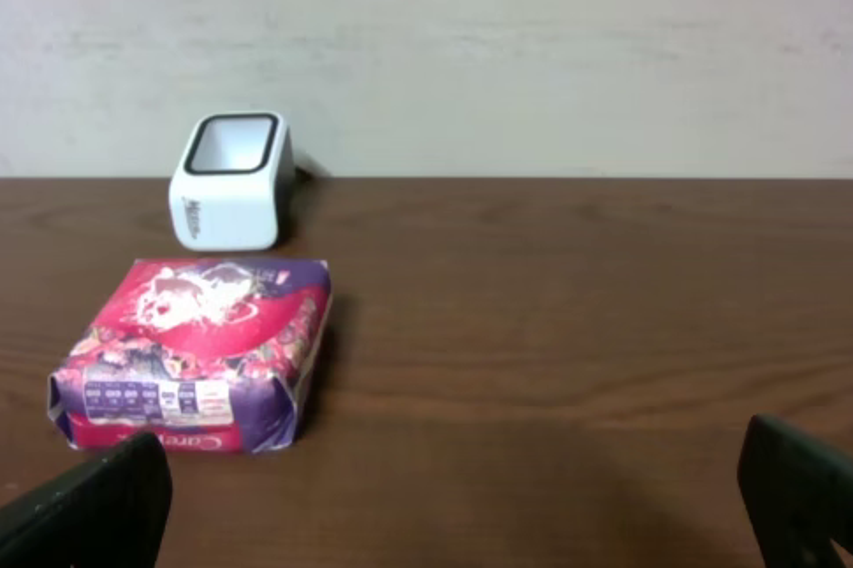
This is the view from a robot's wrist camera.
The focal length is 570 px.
Question: Give the straight-line distance between the purple-and-red box at pixel [187, 366] and the tool tip. (in mm) Roughly is fine. Return JSON.
Answer: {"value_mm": 225}

